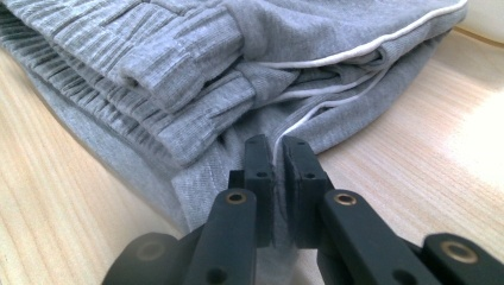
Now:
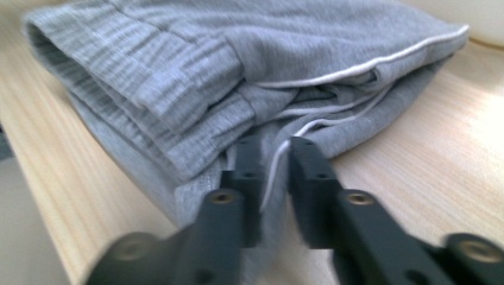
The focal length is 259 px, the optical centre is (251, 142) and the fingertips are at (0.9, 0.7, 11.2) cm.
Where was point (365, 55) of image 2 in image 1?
[370, 33]
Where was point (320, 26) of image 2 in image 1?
[318, 5]
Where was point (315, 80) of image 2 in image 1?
[318, 61]
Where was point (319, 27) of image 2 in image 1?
[316, 6]
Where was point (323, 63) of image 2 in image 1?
[327, 43]
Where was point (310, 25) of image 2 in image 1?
[309, 3]
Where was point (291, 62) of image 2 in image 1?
[294, 40]
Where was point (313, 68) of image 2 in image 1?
[316, 48]
